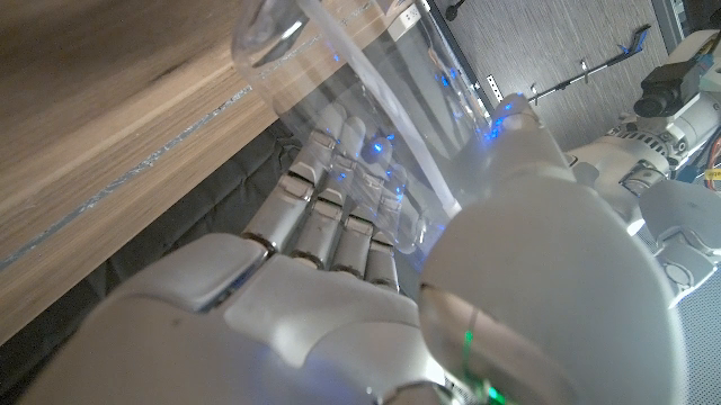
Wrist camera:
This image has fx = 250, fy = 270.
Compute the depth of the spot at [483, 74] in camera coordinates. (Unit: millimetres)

Approx. 2131 millimetres

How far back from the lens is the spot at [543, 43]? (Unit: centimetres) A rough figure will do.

Approx. 174 centimetres

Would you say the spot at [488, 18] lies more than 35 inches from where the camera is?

Yes

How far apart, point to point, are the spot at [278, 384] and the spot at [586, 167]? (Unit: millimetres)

Approx. 296 millimetres

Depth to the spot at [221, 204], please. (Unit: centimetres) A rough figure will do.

Approx. 53 centimetres

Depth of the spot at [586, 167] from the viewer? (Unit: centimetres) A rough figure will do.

Approx. 23 centimetres

